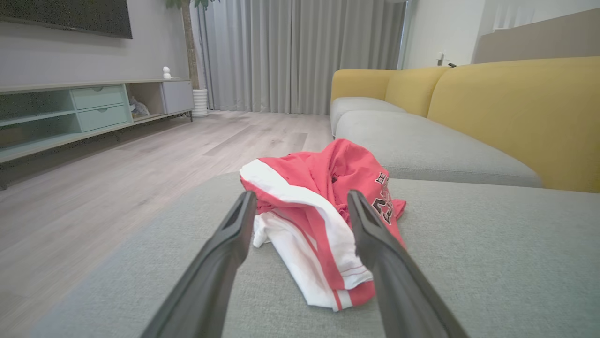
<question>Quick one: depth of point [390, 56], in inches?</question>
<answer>It's roughly 127.4 inches from the lens.</answer>
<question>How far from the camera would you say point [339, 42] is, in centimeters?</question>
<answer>323.2 centimeters, roughly.</answer>
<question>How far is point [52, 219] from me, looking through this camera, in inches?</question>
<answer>37.0 inches or so.</answer>
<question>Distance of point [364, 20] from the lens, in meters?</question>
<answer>I'd say 3.100 meters.</answer>
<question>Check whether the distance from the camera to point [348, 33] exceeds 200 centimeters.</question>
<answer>Yes</answer>
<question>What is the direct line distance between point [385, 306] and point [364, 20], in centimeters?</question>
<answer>That's roughly 385.6 centimeters.</answer>
